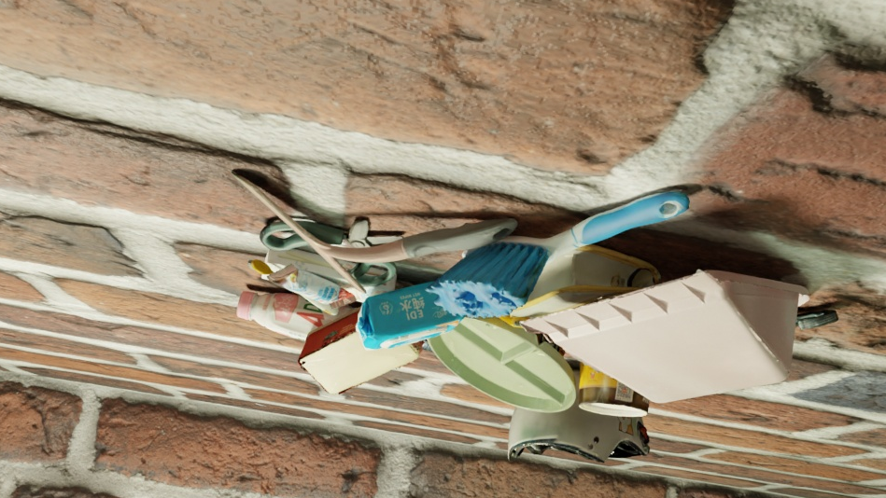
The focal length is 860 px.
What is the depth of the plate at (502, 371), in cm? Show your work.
Edge pixels: (431, 338), (570, 408)
Actual span: about 21.8 cm
Span in the image = sqrt((570 - 431)^2 + (408 - 338)^2) = 156 px
Distance from the camera = focal length * actual span / span in the image = 860 * 21.8 / 156 = 120.2 cm
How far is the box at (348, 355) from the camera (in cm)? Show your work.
Edge pixels: (321, 387), (418, 345)
Actual span: about 14.5 cm
Span in the image = sqrt((418 - 321)^2 + (387 - 345)^2) = 106 px
Distance from the camera = focal length * actual span / span in the image = 860 * 14.5 / 106 = 117.6 cm
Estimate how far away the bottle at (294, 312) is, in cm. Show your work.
Edge pixels: (243, 291), (329, 323)
Actual span: about 13.3 cm
Span in the image = sqrt((329 - 243)^2 + (323 - 291)^2) = 92 px
Distance from the camera = focal length * actual span / span in the image = 860 * 13.3 / 92 = 124.3 cm
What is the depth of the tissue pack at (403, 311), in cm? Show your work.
Edge pixels: (362, 343), (461, 317)
Actual span: about 12.7 cm
Span in the image = sqrt((461 - 362)^2 + (343 - 317)^2) = 102 px
Distance from the camera = focal length * actual span / span in the image = 860 * 12.7 / 102 = 107.1 cm
